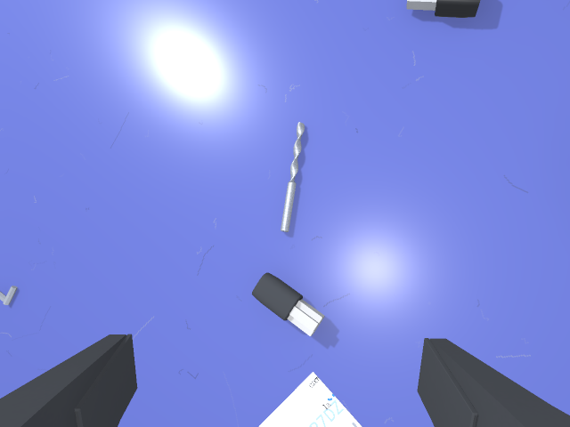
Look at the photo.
the plug @ (287,303) distance from lens ... 18.6cm.
the spot at (173,77) observed depth ... 24.1cm.
the spot at (522,93) distance from lens ... 17.9cm.
far object the spot at (370,253) vs the spot at (132,296) ... The spot at (132,296).
estimated depth of the spot at (197,345) ... 21.2cm.
the spot at (226,165) or the spot at (435,130) farther away ... The spot at (226,165).
real distance the spot at (226,165) to the plug @ (287,303) ... 9.1cm.
